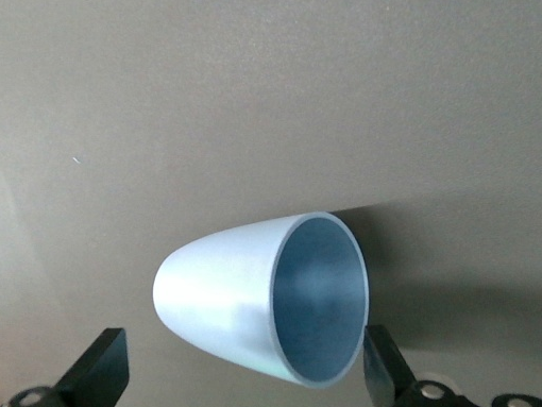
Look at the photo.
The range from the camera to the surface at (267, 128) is 9 inches.
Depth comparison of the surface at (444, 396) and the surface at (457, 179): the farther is the surface at (457, 179).
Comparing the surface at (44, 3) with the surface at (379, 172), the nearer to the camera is the surface at (379, 172).
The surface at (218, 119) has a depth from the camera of 10 inches.
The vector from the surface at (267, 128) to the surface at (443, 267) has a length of 5 inches.
